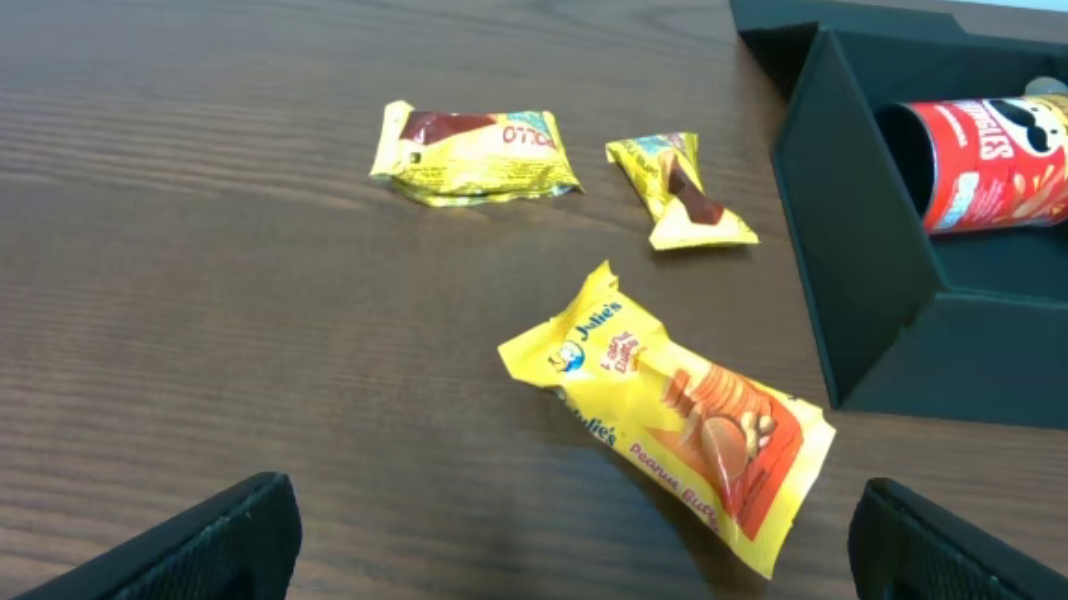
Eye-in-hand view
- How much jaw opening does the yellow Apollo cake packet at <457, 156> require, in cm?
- 4.6cm
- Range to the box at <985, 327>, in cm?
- 20.3cm
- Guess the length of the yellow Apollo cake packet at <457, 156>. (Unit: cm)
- 9.7cm
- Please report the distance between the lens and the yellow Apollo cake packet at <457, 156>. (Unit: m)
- 0.299m
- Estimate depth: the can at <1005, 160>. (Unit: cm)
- 27.2cm
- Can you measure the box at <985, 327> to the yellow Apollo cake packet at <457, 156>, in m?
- 0.233m
